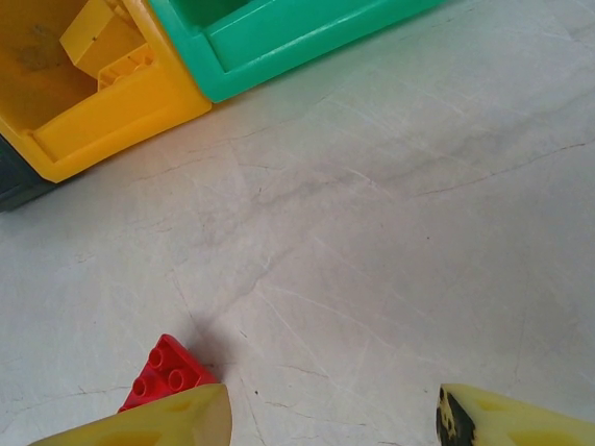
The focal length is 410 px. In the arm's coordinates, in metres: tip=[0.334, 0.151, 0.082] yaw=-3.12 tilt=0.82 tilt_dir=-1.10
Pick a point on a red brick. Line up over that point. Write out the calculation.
Red brick: at (165, 375)
Where the gripper would land: (411, 386)
Gap right in the picture ≈ -0.108 m
Gap up in the picture ≈ 0.004 m
Picture right, in the arm's axes = (cos(yaw), sin(yaw)) = (cos(-3.12), sin(-3.12)) = (-1.000, -0.022)
Picture up, in the arm's axes = (-sin(yaw), cos(yaw)) = (0.022, -1.000)
Move = gap right * picture right + gap up * picture up = -0.108 * (-1.000, -0.022) + 0.004 * (0.022, -1.000) = (0.108, -0.002) m
Goal = tip + move = (0.334, 0.151) + (0.108, -0.002) = (0.442, 0.149) m
Distance to move = sqrt(0.108^2 + (-0.002)^2) = 0.108 m
Lined up before moving (within 0.02 m)? 0.108 >= 0.02, so no
